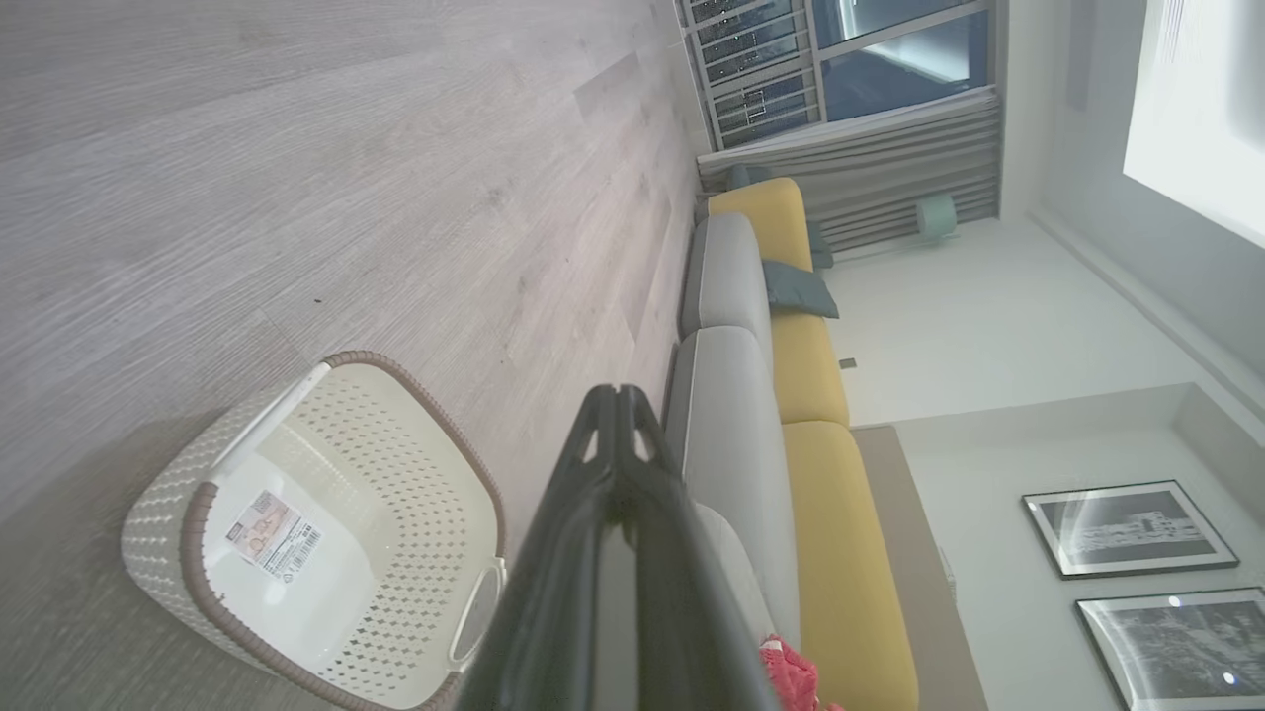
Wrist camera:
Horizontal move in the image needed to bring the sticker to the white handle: right.
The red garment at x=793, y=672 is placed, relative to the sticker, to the right in this shot.
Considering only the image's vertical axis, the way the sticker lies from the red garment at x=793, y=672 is up.
